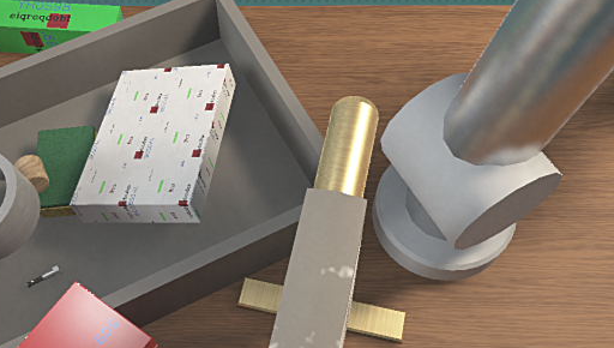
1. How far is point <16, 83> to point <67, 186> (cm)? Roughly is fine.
Approximately 13 centimetres.
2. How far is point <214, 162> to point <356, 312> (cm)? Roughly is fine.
Approximately 20 centimetres.
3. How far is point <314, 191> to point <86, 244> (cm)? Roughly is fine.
Approximately 42 centimetres.
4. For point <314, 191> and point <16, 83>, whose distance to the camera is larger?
Point <16, 83>.
